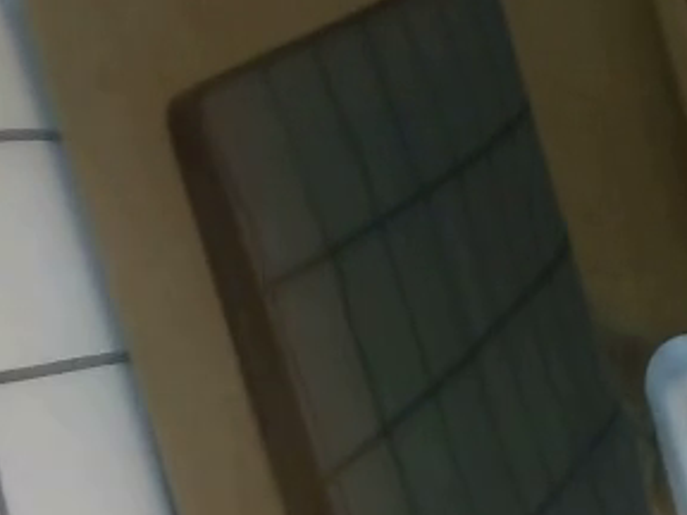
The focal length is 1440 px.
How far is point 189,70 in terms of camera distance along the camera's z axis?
288 millimetres

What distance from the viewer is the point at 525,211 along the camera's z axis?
0.800ft

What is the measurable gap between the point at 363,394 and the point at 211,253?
0.045m

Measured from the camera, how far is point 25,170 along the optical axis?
0.317m

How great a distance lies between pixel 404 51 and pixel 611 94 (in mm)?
41

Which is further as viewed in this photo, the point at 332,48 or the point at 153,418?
the point at 153,418

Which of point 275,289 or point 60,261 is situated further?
point 60,261

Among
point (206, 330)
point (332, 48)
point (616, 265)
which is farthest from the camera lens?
point (206, 330)

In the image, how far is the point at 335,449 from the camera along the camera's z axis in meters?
0.276

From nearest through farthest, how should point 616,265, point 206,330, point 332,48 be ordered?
point 616,265 < point 332,48 < point 206,330

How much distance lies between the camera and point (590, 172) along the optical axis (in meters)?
0.235

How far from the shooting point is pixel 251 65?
27.7 cm

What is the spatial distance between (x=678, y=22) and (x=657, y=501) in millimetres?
77

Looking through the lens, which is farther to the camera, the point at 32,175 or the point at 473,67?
the point at 32,175

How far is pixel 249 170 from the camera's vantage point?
0.281 m

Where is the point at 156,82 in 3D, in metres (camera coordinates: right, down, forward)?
(-0.037, -0.035, 0.294)

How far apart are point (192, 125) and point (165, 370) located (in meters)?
0.052

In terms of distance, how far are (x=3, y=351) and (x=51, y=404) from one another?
1.5 cm

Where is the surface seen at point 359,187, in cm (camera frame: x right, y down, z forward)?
(0.3, -1.3, 26.5)

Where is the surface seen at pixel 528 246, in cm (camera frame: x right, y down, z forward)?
(3.1, -0.2, 24.4)

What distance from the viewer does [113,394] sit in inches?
12.39

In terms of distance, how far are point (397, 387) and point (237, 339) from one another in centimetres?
4.0

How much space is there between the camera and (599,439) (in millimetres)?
240
